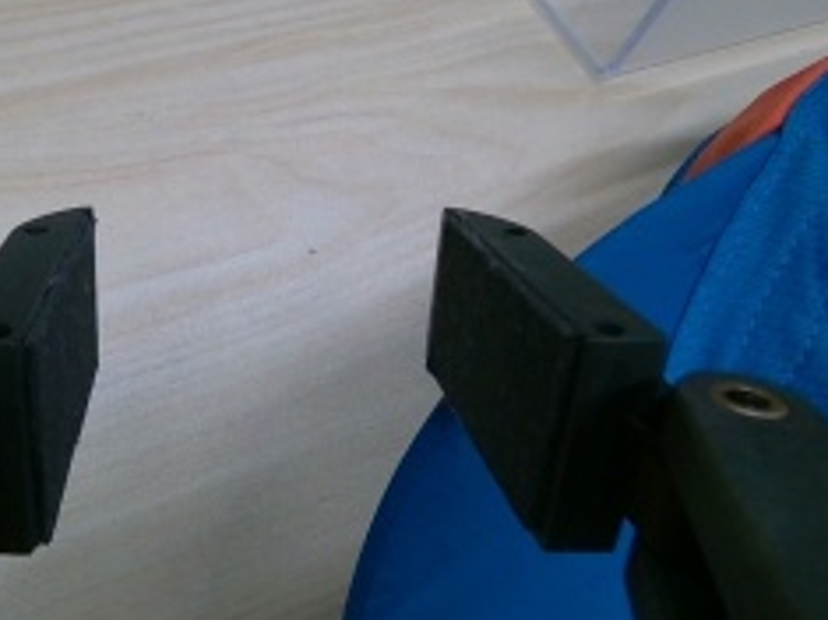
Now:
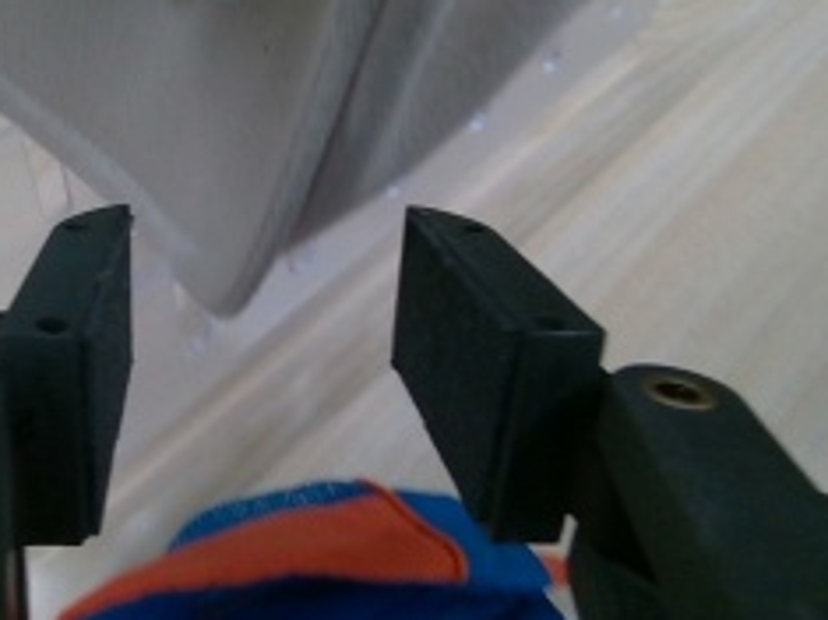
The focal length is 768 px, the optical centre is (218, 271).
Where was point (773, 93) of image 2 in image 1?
out of view
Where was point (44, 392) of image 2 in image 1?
on the gripper
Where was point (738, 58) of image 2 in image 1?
out of view
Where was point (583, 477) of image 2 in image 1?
on the gripper
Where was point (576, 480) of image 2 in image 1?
on the gripper
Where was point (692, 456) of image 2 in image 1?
on the gripper
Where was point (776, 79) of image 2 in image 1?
out of view
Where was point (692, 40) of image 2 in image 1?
out of view
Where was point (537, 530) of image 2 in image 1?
on the gripper
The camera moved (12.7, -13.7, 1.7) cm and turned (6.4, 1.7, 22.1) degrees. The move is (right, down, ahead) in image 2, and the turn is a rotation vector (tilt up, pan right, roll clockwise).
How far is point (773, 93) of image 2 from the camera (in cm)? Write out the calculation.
Same point in image 1: out of view, so can't triangulate
Depth ~ 27.9 cm
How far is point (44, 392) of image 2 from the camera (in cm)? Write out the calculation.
Same point in image 1: it moves with the camera, so can't triangulate
Depth ~ 8.0 cm
